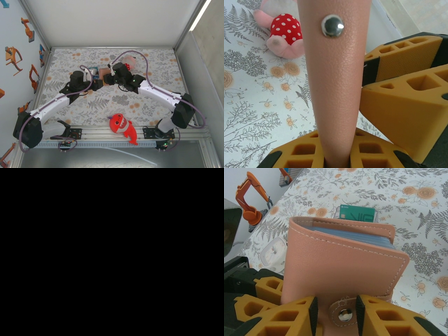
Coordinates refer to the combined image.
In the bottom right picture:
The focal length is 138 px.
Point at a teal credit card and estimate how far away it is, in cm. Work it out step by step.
Location: (357, 213)
Edges: (339, 211), (374, 215)
Apparent span = √((374 − 339)² + (215 − 211)²) = 35 px
Real span ≈ 8.5 cm
Distance from the camera = focal length × real span / apparent span = 138 × 8.5 / 35 = 33.5 cm
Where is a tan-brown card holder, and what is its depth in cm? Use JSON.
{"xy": [339, 262], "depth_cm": 7.7}
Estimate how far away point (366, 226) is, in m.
0.09
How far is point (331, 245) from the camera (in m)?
0.07
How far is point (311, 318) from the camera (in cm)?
7.6
